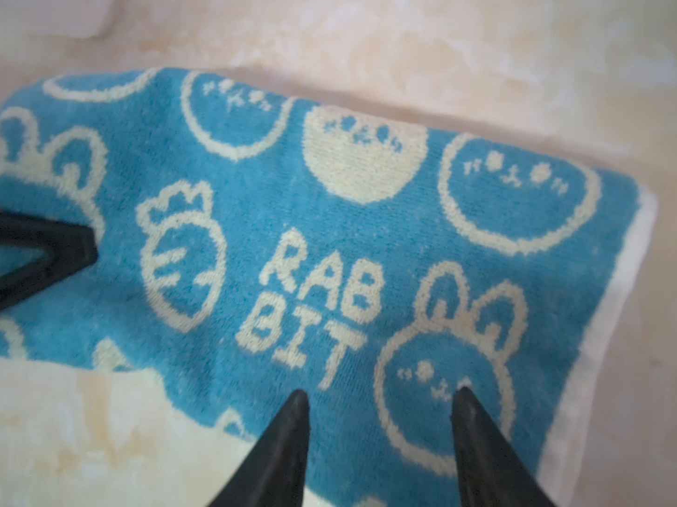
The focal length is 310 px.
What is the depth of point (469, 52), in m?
0.145
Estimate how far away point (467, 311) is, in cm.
10.9
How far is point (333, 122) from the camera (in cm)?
12.1
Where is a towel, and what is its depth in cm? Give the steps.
Pixel: (369, 261)
Edge pixels: (238, 437), (327, 105)
Span in pixels = sqrt((327 - 238)^2 + (437 - 105)^2) = 344 px
Actual span: about 12.5 cm
Distance from the camera = focal length * actual span / span in pixels = 310 * 12.5 / 344 = 11.3 cm
